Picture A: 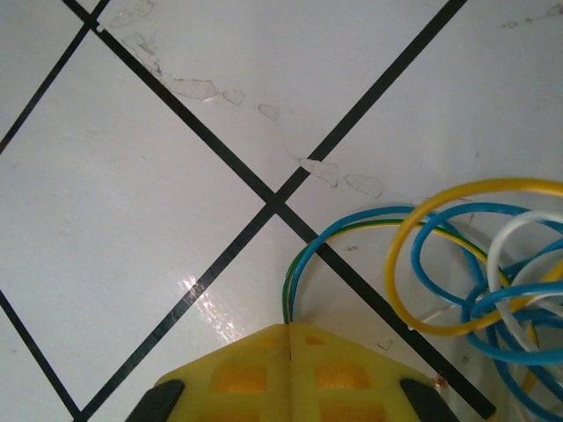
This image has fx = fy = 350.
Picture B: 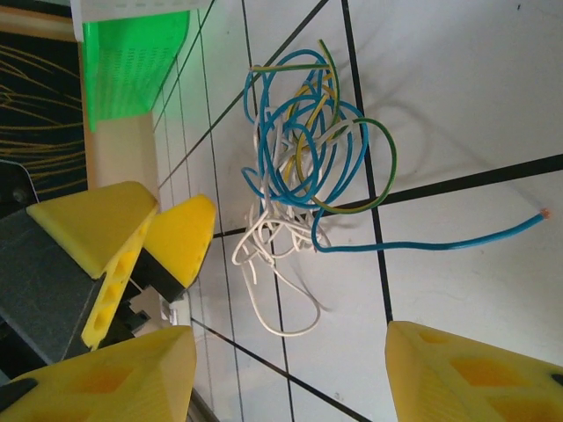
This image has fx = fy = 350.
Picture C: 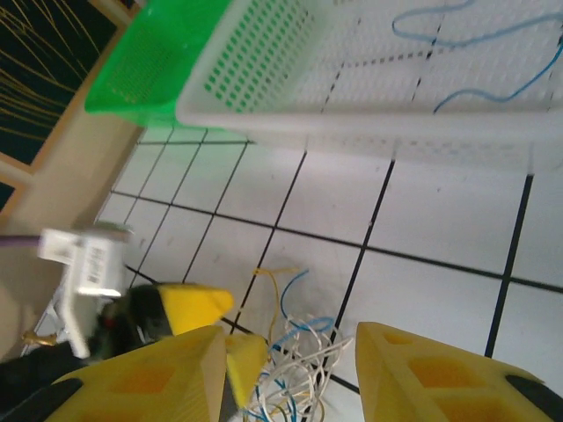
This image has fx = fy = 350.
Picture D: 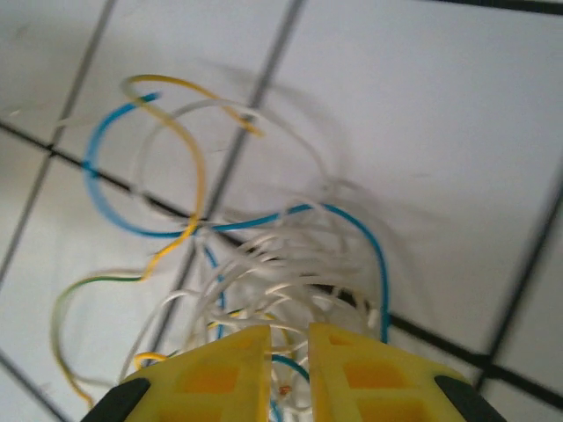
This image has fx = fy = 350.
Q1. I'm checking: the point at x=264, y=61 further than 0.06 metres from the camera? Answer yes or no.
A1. Yes

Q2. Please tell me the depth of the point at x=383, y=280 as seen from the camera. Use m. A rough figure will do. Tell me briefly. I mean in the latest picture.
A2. About 0.11 metres.

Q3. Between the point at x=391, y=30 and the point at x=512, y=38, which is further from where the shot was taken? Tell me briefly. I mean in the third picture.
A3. The point at x=391, y=30 is farther.

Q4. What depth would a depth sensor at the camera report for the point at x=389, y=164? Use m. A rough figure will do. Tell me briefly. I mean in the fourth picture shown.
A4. Approximately 0.11 metres.

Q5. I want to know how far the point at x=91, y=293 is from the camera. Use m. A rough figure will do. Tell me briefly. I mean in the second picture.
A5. Approximately 0.12 metres.

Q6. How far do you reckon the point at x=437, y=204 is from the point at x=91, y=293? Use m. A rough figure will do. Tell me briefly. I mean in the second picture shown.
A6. Approximately 0.12 metres.

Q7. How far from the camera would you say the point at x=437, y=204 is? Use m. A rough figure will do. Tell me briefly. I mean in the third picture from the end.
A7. Depth: 0.12 metres.

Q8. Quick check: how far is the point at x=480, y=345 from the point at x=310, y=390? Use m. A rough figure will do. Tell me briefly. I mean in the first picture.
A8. I get 0.05 metres.

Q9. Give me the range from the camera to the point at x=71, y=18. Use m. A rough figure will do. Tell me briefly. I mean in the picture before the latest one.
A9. Roughly 0.60 metres from the viewpoint.

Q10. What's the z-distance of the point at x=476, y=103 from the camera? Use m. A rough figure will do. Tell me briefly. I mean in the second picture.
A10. I'd estimate 0.11 metres.

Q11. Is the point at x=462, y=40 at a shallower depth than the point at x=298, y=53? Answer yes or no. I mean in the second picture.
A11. Yes

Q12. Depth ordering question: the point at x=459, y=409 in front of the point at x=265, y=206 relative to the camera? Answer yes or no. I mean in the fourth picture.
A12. Yes

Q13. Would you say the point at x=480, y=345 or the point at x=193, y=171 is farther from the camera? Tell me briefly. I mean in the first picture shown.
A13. The point at x=193, y=171 is the farther one.

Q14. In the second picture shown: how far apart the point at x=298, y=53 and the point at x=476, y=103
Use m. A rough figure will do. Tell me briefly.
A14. Approximately 0.10 metres.

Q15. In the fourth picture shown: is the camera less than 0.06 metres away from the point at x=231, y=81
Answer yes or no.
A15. No

